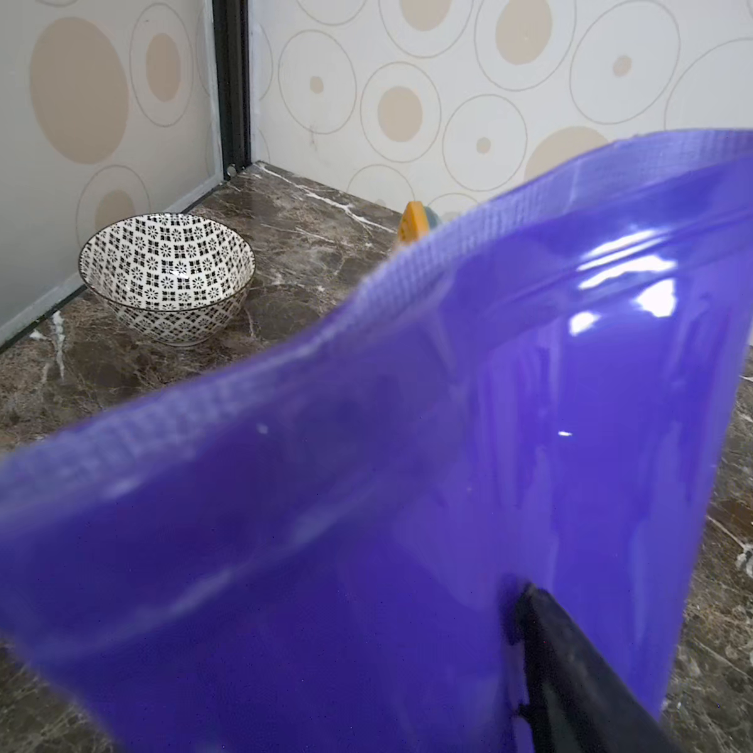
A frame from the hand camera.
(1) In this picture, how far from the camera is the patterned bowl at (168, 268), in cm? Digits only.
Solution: 35.7
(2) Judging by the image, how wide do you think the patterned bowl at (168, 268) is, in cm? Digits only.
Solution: 12.2
